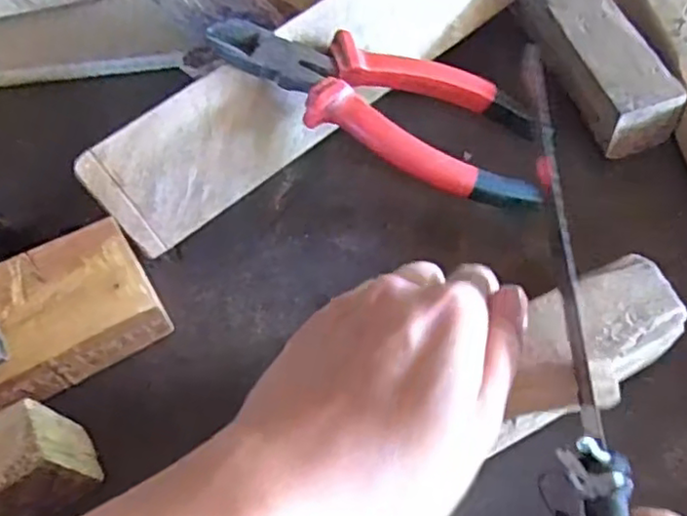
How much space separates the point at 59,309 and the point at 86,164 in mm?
68

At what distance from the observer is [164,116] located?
12.73 inches

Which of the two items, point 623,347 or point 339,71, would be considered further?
point 339,71

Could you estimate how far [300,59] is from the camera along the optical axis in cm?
33.2

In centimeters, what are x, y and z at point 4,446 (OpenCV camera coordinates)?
(-12.5, 7.0, 25.3)

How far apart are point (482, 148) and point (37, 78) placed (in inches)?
10.89

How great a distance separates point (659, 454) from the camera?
0.287 meters

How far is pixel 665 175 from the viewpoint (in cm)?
35.2

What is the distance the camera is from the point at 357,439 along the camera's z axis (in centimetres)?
20.7

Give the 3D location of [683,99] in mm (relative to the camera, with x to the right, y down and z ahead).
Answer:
(175, -82, 331)

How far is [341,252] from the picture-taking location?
0.348 meters

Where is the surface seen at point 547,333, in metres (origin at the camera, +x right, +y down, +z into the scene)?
(0.082, 0.030, 0.263)

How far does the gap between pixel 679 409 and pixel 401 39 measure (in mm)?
240

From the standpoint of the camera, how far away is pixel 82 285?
301 millimetres

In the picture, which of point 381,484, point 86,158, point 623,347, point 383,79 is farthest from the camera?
point 383,79

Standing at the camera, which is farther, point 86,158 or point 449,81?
point 449,81

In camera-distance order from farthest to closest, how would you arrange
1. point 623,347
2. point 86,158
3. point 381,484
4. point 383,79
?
point 383,79 → point 86,158 → point 623,347 → point 381,484

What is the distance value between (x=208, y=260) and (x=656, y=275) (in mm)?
218

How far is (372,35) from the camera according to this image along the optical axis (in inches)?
14.40

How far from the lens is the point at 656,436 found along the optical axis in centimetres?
29.1

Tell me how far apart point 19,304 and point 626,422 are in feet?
0.902

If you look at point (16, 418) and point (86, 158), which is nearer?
point (16, 418)

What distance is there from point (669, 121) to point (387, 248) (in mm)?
168
